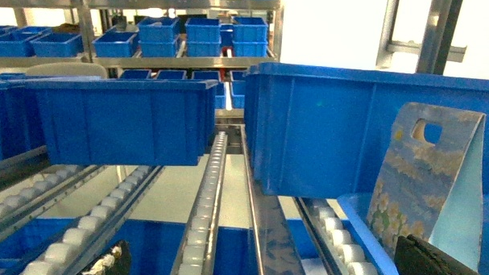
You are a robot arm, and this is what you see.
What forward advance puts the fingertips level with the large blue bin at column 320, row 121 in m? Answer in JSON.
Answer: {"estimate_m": 0.305}
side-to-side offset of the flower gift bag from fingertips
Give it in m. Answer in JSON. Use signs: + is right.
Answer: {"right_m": 0.147}
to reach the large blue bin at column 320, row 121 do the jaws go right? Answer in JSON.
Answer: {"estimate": true}
